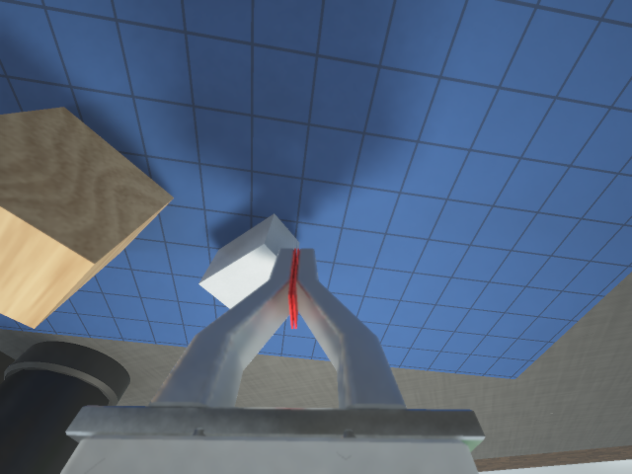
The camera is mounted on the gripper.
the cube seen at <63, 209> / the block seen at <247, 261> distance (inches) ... 2.8
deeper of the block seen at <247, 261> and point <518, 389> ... point <518, 389>
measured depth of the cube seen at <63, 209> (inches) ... 3.6
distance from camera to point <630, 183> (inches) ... 5.2
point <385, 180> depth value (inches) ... 5.2
